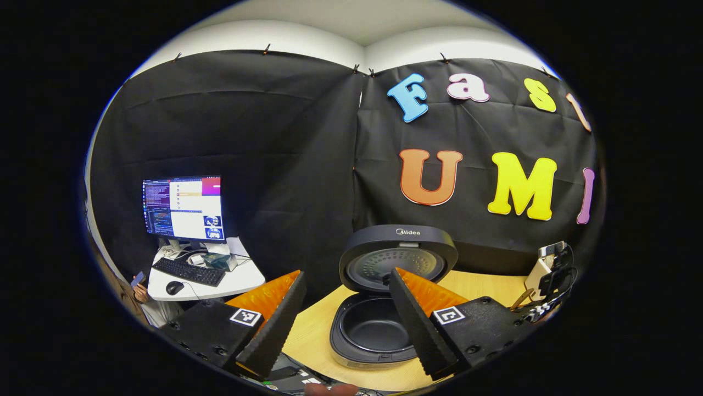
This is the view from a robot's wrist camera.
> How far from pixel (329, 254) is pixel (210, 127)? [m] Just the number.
1.043
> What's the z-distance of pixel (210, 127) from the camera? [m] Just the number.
0.533
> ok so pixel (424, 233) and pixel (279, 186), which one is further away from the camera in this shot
pixel (279, 186)
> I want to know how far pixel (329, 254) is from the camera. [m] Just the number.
1.028
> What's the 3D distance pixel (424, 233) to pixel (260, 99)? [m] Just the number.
0.915
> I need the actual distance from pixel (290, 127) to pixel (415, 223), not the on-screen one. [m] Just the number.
0.835
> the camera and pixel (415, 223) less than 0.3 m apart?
No.
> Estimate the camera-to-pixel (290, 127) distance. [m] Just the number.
0.795
